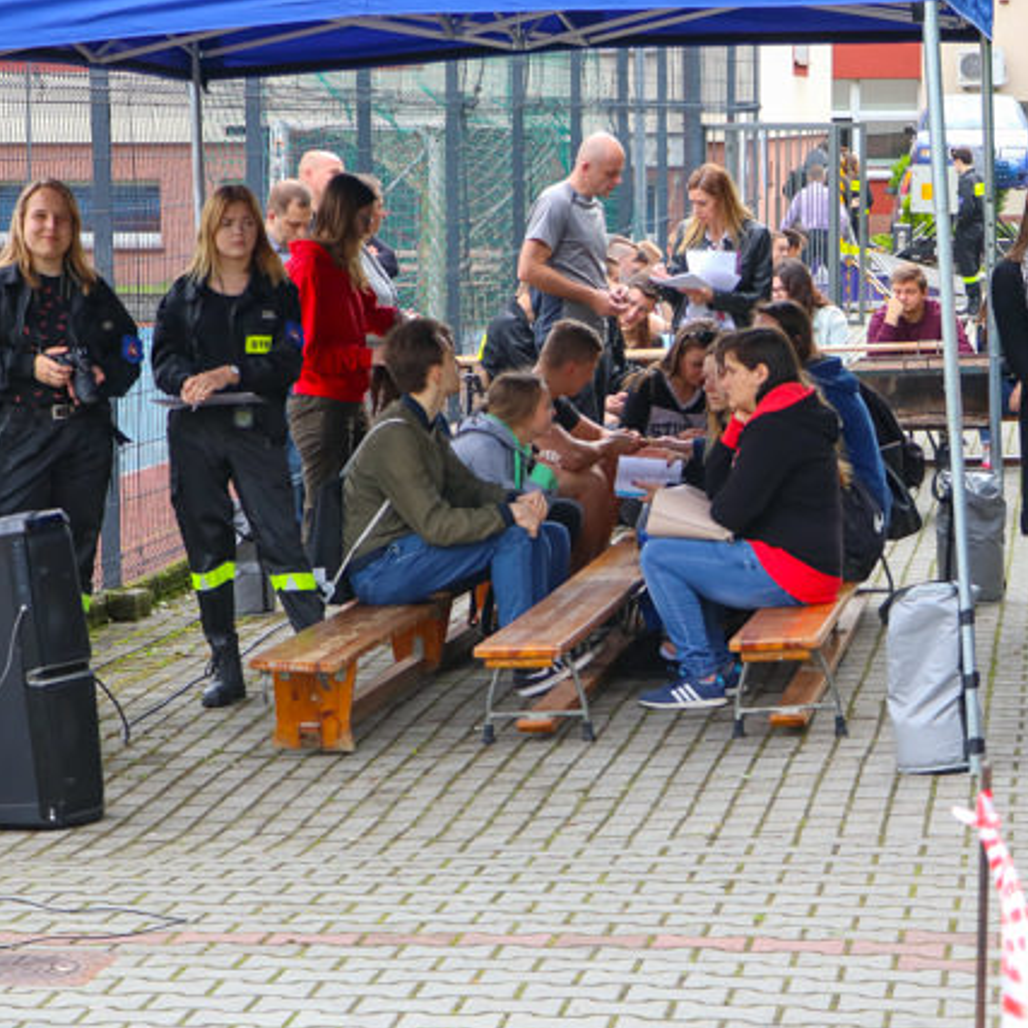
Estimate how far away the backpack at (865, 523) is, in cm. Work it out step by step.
Opposite edges: (850, 477), (852, 582)
Real span: about 38.0 cm
Span in pixels = sqrt((852 - 850)^2 + (582 - 477)^2) = 105 px
Focal length: about 2370 px
Distance = focal length * real span / span in pixels = 2370 * 38.0 / 105 = 857.7 cm
